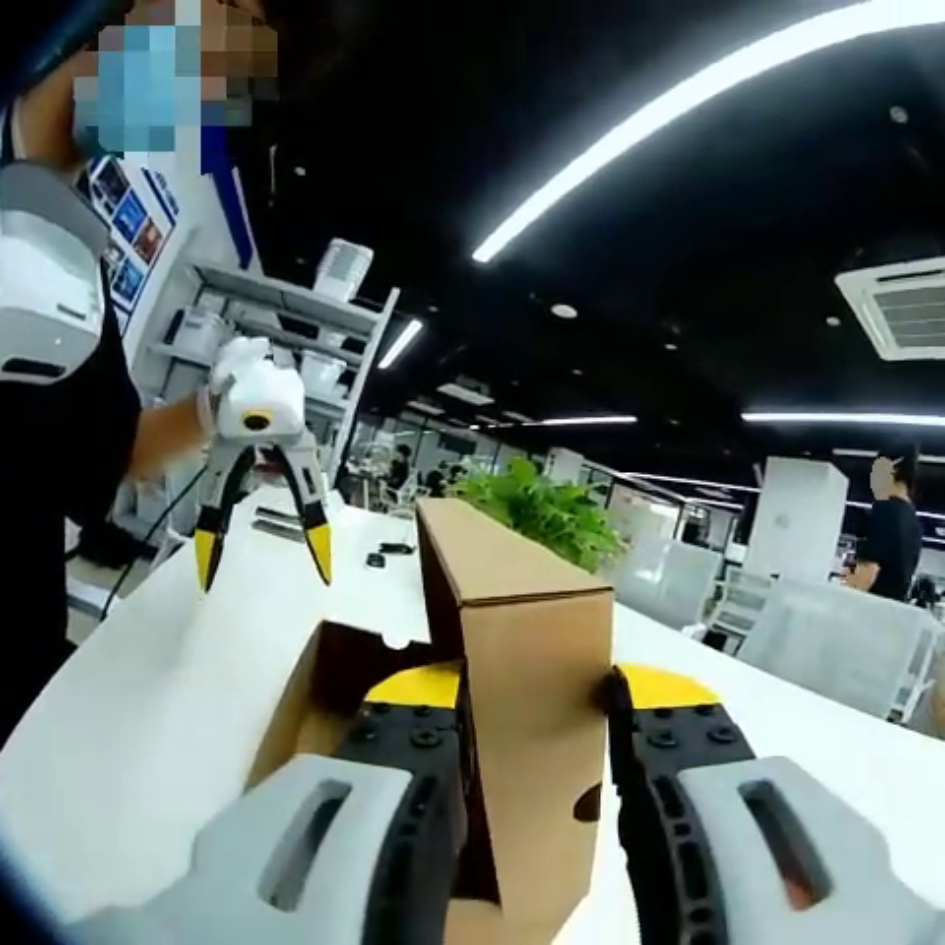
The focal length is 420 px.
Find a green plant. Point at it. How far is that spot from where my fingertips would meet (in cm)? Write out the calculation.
Where the fingertips would meet: at (561, 649), depth ≈ 12.8 cm
Green plant: at (558, 516), depth ≈ 78.6 cm
Forward = object depth − fingertip depth = 78.6 − 12.8 = 65.8 cm
Right of the fingertips ≈ 4.8 cm
Down from the fingertips ≈ 1.4 cm
Total distance = √(forward² + right² + down²) = √(65.8² + 4.8² + 1.4²) = 66.0 cm
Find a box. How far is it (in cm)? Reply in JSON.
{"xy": [514, 611], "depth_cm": 9.8}
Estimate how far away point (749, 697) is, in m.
0.626
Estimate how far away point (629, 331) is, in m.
3.426
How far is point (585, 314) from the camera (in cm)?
338.7
